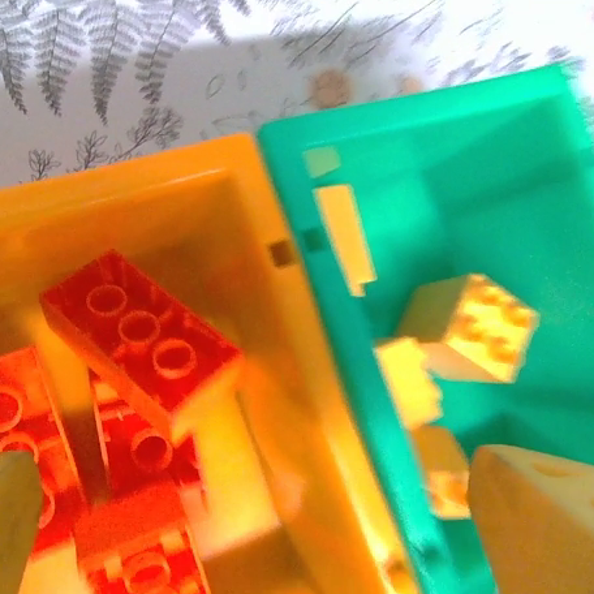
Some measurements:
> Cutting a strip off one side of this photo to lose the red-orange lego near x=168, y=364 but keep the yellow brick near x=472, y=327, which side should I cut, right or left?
left
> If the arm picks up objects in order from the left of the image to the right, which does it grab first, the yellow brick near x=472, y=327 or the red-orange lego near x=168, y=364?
the red-orange lego
